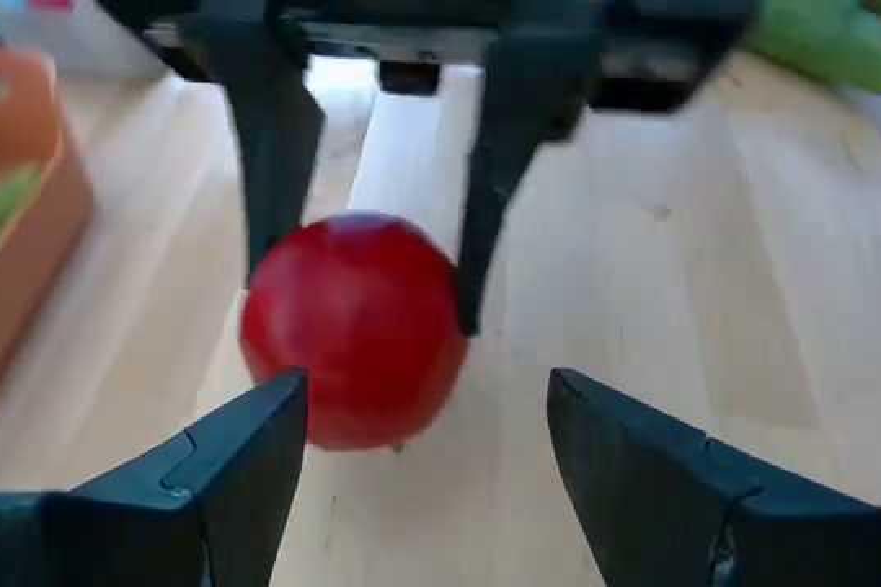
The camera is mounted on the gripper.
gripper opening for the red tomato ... 2.4 inches
